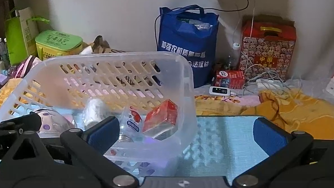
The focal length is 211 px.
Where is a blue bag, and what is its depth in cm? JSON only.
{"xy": [186, 47], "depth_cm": 84.6}
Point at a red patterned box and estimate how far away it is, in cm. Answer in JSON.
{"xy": [267, 49], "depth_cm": 92.3}
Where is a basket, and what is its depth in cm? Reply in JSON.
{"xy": [122, 61], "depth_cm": 34.0}
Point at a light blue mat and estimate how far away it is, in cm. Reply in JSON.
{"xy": [218, 140], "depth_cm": 34.1}
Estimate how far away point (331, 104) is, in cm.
67.0
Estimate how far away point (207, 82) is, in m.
0.99
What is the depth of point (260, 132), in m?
0.12
